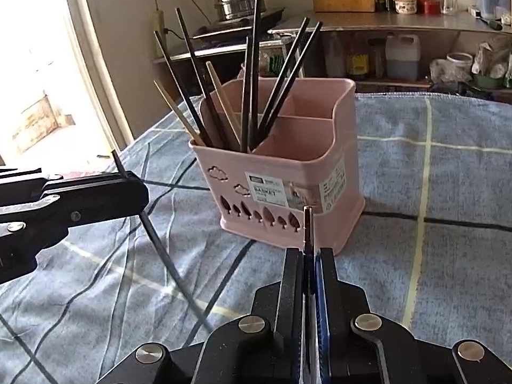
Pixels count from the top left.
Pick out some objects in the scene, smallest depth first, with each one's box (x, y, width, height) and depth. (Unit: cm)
1. pink plastic utensil basket: [190, 78, 174, 175], 29.7 cm
2. clear plastic container: [386, 34, 35, 47], 138.5 cm
3. clear plastic container: [322, 32, 24, 46], 150.2 cm

